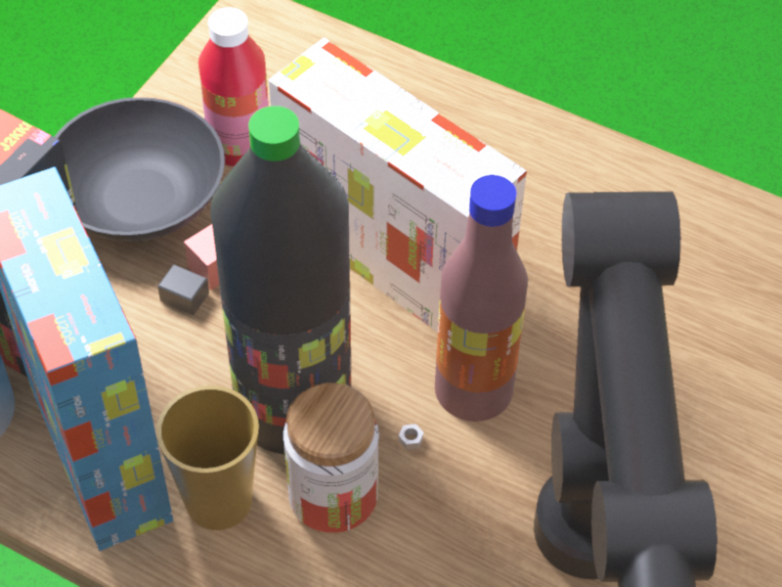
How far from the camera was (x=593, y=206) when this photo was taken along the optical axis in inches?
38.11

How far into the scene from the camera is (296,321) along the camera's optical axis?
104.4cm

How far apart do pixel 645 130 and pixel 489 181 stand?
58.64 inches

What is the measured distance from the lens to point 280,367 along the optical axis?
1.08 meters

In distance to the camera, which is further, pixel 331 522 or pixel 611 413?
pixel 331 522

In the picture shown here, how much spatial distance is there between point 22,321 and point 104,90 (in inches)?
62.12

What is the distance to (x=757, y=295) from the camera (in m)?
1.27

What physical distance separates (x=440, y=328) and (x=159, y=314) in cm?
24.4

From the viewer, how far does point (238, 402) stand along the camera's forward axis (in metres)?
1.09

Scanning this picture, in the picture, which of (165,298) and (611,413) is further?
(165,298)

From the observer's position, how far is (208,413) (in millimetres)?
1113

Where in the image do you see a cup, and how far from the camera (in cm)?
(209, 442), 113.7 cm

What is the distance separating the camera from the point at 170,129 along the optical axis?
1.33m

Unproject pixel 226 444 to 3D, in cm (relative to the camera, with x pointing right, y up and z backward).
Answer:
(-11.7, -10.7, -113.8)

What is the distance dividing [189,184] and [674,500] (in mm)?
551

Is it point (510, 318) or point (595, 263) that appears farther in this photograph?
point (510, 318)

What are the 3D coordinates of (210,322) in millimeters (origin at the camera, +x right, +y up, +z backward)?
(-141, -22, -1249)

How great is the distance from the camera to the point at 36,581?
201.3cm

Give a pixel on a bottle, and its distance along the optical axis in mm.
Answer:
(282, 272), 999 mm
